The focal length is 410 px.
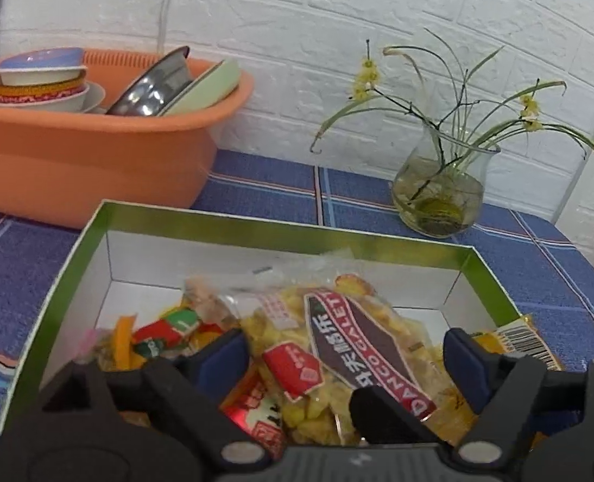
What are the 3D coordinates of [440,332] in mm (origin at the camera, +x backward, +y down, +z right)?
(-305, 75, 114)

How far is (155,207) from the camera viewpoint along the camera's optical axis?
251mm

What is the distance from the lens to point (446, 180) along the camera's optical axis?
0.421m

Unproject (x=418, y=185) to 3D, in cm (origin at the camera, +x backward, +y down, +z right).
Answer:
(-43.1, -6.2, 13.4)

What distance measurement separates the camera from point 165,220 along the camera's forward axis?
0.257 meters

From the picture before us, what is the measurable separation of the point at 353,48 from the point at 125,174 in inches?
12.91

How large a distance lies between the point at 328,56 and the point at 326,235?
298 millimetres

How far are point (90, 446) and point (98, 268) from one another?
21.0 cm

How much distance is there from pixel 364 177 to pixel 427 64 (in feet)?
0.578

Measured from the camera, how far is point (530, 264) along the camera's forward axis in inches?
17.24

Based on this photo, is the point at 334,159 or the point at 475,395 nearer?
the point at 475,395

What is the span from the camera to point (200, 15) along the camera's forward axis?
43.7 cm

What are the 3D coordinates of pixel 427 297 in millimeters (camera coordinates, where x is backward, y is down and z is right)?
(-315, 47, 105)

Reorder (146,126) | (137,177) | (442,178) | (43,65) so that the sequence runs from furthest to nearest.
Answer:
(442,178)
(43,65)
(137,177)
(146,126)

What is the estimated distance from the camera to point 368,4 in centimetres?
42.8

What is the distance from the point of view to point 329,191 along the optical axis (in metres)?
0.491

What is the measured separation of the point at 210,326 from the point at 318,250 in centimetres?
11.3

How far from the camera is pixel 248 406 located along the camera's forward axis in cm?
15.4

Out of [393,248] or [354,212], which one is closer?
[393,248]

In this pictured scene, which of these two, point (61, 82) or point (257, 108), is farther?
point (257, 108)

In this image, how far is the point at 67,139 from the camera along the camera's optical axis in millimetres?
247

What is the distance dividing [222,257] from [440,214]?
0.840 ft

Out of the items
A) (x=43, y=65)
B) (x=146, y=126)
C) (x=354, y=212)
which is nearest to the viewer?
(x=146, y=126)
